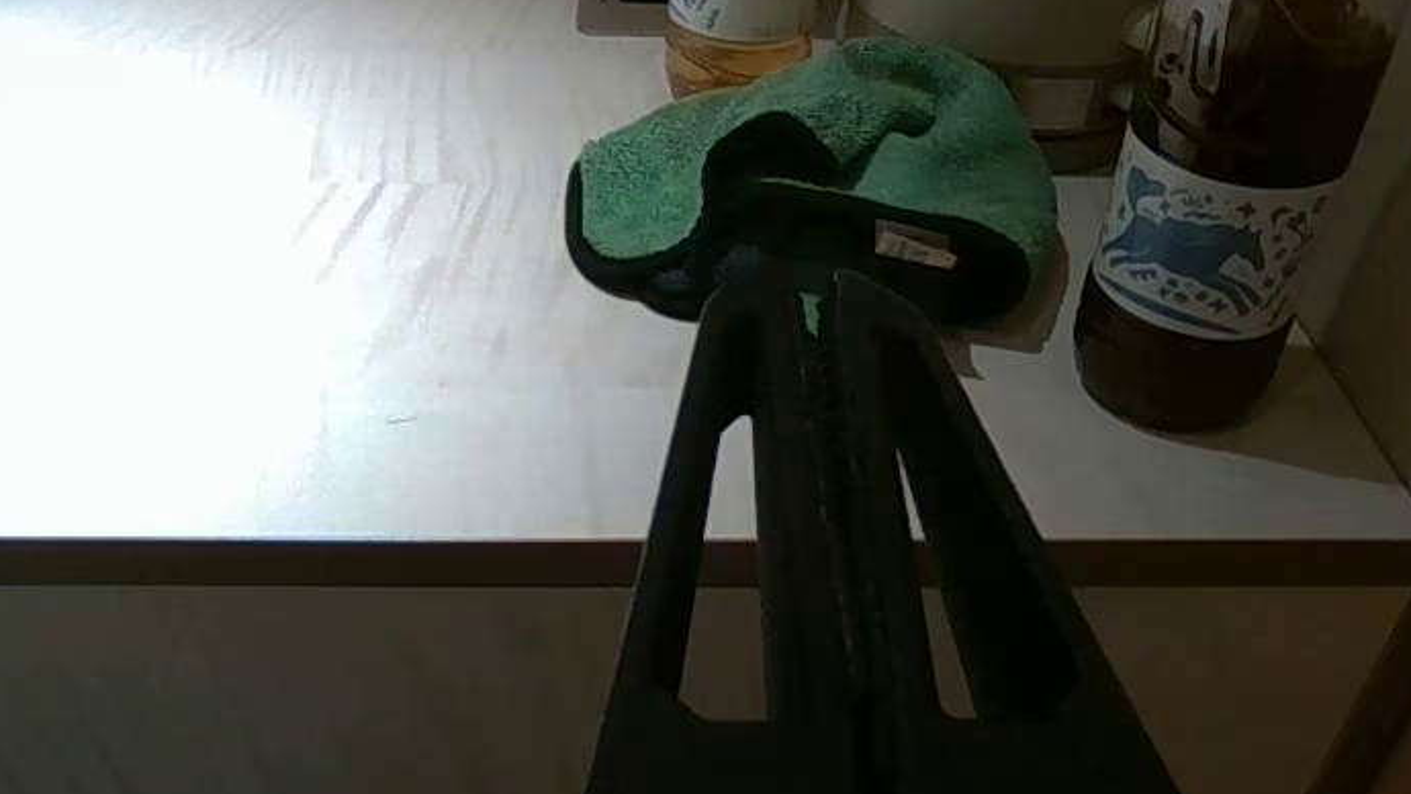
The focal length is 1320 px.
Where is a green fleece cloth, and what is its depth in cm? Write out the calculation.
Location: (861, 164)
Edge pixels: (571, 177), (1050, 181)
Apparent size = √((1050 - 571)² + (181 - 177)²) = 479 px
Actual size ≈ 18.5 cm
Depth = focal length · actual size / apparent size = 1320 · 18.5 / 479 = 51.0 cm
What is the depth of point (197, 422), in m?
0.411
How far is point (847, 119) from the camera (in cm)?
47.0
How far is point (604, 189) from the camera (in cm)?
52.0
